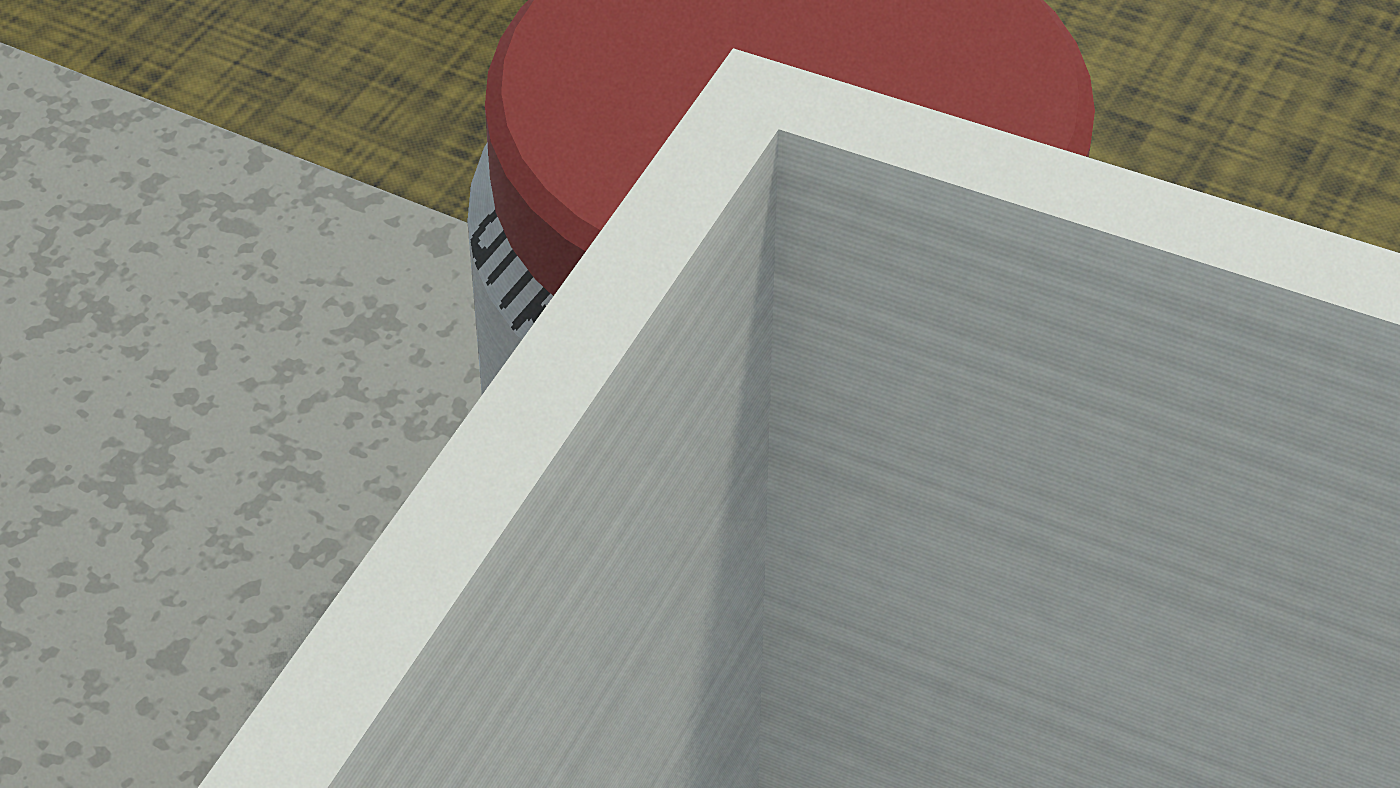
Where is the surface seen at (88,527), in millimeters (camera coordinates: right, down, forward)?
(-93, 20, 417)

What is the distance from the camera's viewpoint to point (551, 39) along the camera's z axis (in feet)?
1.049

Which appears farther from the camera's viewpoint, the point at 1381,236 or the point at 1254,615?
the point at 1381,236

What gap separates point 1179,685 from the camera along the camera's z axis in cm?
24.9

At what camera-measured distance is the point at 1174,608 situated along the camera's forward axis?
0.242 metres

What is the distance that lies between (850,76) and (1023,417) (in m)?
0.091

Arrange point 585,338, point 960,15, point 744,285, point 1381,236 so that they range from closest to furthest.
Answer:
point 585,338
point 744,285
point 960,15
point 1381,236

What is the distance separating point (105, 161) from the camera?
47.4cm

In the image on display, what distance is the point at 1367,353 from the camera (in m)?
0.212

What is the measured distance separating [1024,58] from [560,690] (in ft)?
0.418

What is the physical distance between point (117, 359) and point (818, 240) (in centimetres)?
23.5

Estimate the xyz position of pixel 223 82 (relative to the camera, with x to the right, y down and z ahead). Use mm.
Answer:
(-249, -163, 1429)

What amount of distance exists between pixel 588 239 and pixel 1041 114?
0.055 m

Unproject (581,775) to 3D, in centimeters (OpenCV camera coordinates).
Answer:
(-1.0, 3.2, 23.1)

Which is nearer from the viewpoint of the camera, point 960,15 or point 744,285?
point 744,285

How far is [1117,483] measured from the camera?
0.770 feet

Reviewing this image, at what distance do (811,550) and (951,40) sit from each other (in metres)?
0.084

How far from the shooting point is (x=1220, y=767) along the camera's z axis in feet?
0.836

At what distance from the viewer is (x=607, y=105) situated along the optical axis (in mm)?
312

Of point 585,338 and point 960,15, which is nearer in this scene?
point 585,338

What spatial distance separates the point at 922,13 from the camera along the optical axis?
0.323m

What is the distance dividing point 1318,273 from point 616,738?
7.2 cm

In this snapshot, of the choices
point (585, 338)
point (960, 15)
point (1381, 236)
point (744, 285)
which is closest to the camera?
point (585, 338)
